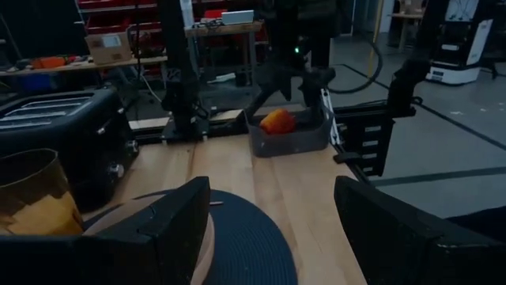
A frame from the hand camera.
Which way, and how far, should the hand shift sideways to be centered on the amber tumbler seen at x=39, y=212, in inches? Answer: left by 10.8
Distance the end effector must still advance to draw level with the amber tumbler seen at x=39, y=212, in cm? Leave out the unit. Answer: 16.7
